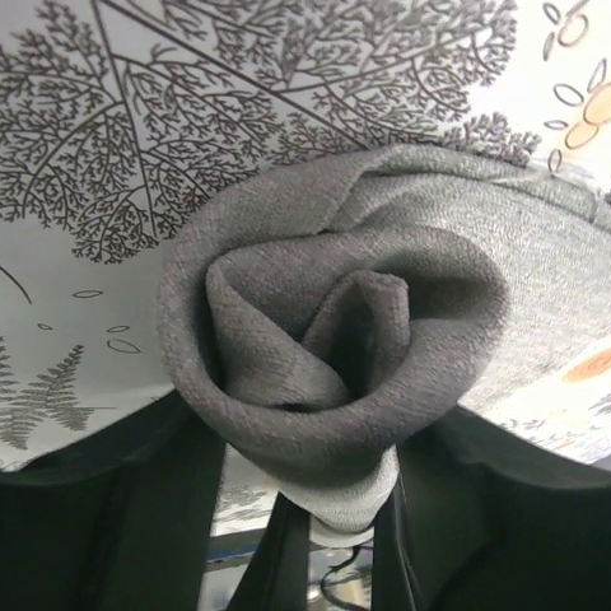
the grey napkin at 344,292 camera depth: 10.1 cm
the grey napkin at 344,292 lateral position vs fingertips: 0.8 cm right
